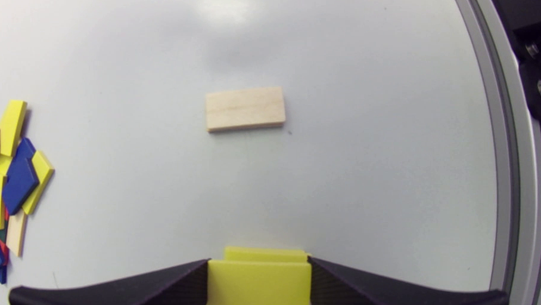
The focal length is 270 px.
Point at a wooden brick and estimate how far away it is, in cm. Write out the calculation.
Position in the image: (245, 108)
Opposite edges: (205, 112), (284, 105)
Span in the image = √((284 - 205)² + (112 - 105)²) = 79 px
Actual span ≈ 4.0 cm
Distance = focal length × actual span / span in the image = 270 × 4.0 / 79 = 13.7 cm
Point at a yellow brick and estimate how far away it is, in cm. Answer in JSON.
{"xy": [259, 287], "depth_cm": 13.2}
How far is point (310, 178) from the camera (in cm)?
13.9
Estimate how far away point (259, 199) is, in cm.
14.0
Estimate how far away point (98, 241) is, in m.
0.143
